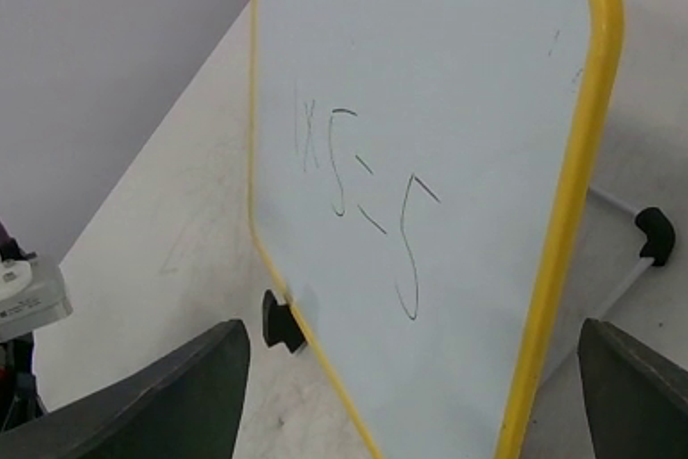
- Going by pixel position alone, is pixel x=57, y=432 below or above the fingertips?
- In the photo, pixel x=57, y=432 is below the fingertips.
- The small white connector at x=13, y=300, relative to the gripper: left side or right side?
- Left for the small white connector at x=13, y=300.
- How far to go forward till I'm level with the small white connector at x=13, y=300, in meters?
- Estimated 0.124 m.
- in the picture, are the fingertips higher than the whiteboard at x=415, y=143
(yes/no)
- No.
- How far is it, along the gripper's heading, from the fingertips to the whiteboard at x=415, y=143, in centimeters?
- Approximately 9.8 cm.
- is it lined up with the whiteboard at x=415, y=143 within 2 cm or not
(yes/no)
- no
